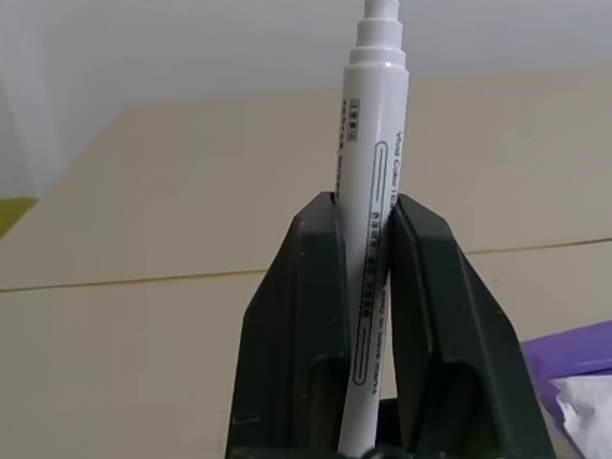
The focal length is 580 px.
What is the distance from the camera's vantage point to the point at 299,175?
24.43 inches

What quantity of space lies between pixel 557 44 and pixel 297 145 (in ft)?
1.532

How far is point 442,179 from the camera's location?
1.856 ft

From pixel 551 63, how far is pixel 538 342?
2.370 feet

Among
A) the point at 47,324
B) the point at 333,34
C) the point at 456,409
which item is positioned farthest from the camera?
the point at 333,34

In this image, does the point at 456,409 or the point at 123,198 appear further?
the point at 123,198

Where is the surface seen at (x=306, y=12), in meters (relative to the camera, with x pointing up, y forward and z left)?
(0.332, 0.858, -0.001)

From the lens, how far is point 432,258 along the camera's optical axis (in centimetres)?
10.1

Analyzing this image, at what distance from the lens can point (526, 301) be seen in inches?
15.66

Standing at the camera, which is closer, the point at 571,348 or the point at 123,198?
the point at 571,348

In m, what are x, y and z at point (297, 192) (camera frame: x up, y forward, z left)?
(0.038, 0.586, 0.008)

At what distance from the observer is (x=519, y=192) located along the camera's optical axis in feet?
1.717

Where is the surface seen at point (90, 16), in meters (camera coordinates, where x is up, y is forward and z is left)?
(0.336, 0.885, 0.342)

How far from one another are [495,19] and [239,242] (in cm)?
58.1

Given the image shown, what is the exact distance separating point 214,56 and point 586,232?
2.096ft

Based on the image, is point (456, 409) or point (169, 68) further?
point (169, 68)

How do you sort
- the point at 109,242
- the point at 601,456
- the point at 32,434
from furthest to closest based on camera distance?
the point at 109,242, the point at 32,434, the point at 601,456

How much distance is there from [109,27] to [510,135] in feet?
2.088

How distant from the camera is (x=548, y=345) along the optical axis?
0.904ft

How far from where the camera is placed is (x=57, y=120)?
97.0cm

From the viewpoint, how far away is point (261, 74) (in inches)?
35.69

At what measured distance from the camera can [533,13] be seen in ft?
2.758

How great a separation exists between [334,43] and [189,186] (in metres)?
0.384
